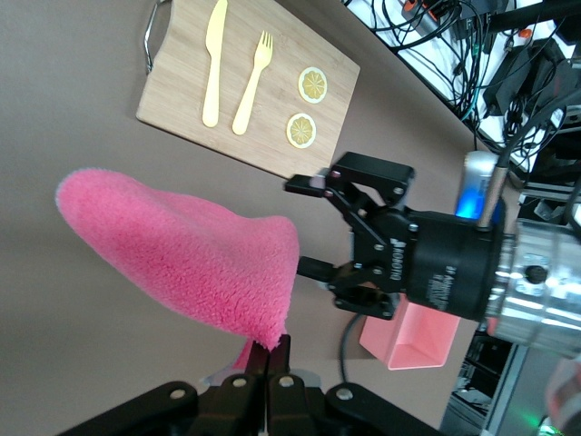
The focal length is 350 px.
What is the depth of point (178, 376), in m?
0.590
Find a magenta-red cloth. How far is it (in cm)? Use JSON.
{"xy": [219, 267], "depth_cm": 15.3}
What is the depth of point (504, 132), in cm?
103.4
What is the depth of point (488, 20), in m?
0.846
